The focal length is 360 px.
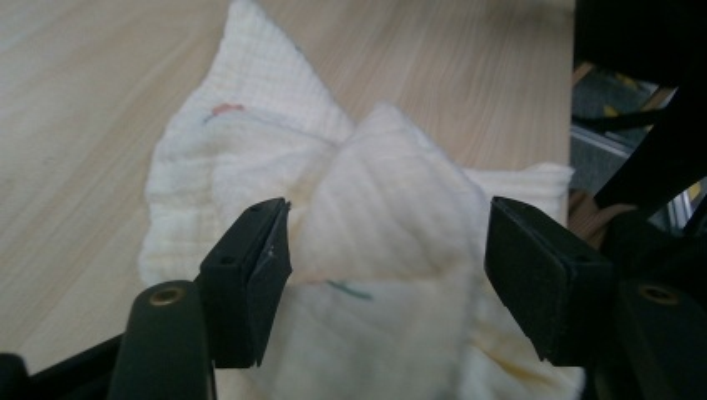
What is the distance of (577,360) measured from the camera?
2.66 inches

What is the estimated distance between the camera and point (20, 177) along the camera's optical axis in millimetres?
147

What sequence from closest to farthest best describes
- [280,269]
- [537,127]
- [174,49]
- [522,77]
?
[280,269], [174,49], [537,127], [522,77]

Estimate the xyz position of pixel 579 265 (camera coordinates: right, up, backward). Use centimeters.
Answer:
(4.1, -1.2, -6.5)

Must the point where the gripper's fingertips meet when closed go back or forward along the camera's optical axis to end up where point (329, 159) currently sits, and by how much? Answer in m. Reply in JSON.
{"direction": "forward", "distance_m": 0.045}

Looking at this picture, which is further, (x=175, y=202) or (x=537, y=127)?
(x=537, y=127)

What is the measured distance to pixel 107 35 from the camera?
19.2 centimetres

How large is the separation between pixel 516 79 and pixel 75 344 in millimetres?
270

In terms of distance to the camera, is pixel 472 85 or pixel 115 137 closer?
pixel 115 137

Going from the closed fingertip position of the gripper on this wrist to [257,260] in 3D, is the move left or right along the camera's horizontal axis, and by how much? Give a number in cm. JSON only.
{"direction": "left", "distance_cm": 3.0}

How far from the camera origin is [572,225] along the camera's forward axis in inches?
10.50

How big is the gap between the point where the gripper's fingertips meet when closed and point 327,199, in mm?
38

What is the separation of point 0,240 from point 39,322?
0.04 meters

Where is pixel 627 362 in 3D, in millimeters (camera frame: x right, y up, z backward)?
(43, -25, -56)

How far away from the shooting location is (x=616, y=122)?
3.869 feet

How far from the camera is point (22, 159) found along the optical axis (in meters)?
0.15

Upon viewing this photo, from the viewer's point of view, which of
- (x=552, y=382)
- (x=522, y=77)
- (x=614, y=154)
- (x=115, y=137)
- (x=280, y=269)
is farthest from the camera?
(x=614, y=154)

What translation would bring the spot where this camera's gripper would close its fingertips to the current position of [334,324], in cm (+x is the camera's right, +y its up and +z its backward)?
(-1.6, -3.4, -0.7)

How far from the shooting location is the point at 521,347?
0.13 m

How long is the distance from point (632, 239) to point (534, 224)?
0.25 metres

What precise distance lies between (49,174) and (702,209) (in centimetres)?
134.9

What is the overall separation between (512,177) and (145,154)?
0.593ft

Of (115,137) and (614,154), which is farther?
(614,154)

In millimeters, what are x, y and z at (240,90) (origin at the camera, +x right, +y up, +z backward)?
(-58, 56, -186)

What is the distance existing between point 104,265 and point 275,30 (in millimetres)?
151

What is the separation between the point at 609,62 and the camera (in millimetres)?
1250

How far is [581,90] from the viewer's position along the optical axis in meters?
1.35
